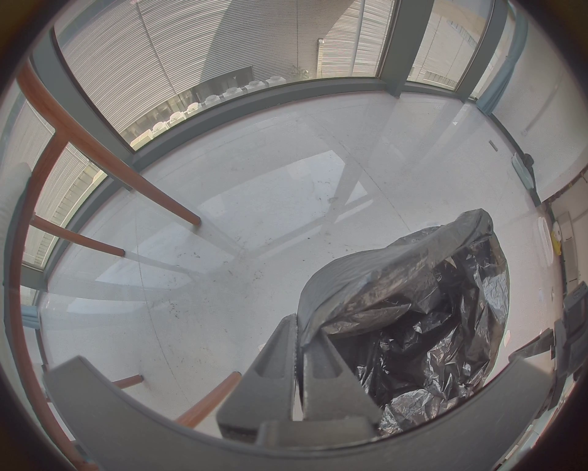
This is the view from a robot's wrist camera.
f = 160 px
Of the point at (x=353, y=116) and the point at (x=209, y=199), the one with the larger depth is the point at (x=353, y=116).
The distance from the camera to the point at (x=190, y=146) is 21.5 in.
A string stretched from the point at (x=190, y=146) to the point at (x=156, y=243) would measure 16.7 in.
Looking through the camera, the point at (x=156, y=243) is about 16.5 in away.
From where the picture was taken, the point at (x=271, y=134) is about 22.5 in away.
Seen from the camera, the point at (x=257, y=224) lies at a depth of 17.3 in.
